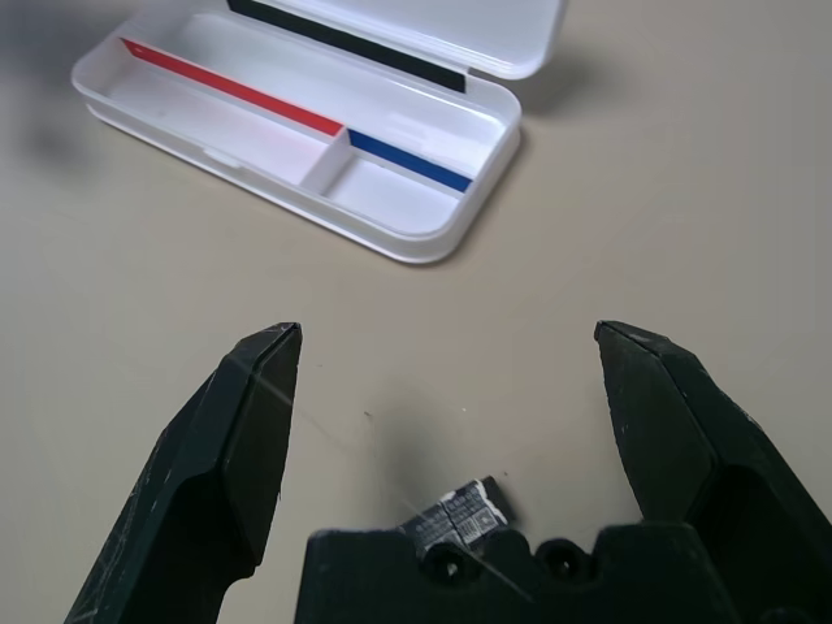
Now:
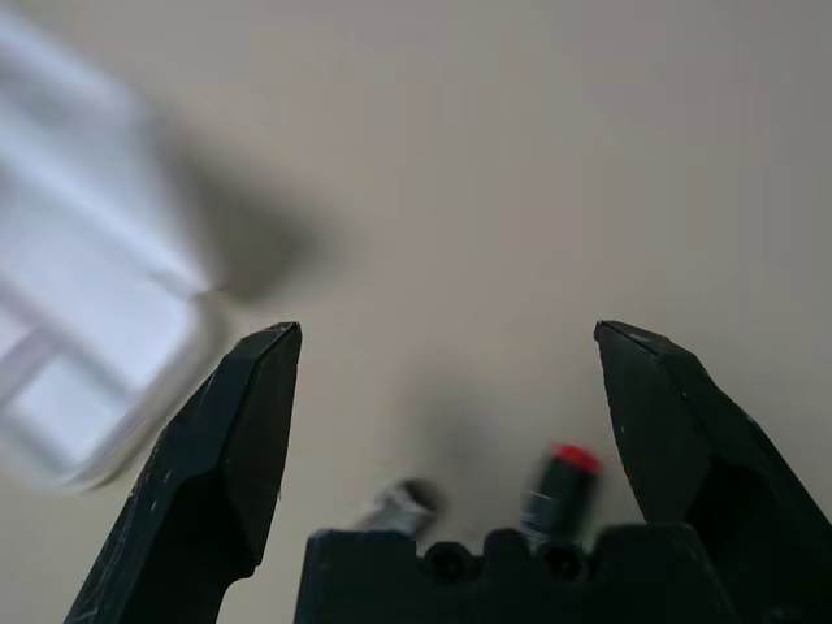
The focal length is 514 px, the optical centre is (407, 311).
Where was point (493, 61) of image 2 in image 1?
[690, 82]
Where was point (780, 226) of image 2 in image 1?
out of view
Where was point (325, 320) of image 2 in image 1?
[448, 285]
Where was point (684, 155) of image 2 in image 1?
out of view
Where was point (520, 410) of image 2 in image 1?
hidden
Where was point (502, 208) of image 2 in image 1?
[669, 227]
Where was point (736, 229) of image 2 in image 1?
out of view
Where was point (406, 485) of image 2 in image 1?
[493, 485]
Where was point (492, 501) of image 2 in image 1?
[588, 534]
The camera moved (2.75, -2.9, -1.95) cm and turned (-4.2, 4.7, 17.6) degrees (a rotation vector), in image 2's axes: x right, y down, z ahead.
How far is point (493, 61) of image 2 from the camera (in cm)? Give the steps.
Match in image 1: (690, 82)
Lens distortion: small
Without the rotation = (690, 82) rotated by (4.2, -4.7, -17.6) degrees = (561, -25)
Shift in y = -25 - 61 = -86 px
Pixels from centre = -25 - 311 = -336 px
Depth = (focal length * move down - pixels from centre * move ahead) / shift = (514 * (-2.9) - (-336) * (-1.95)) / (-86) = (-1490.6 - 655.2) / (-86) = -2145.8 / (-86) = 25.0 cm
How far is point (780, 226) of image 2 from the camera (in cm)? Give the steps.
Match in image 1: out of view, so can't triangulate
Depth ≈ 20.1 cm
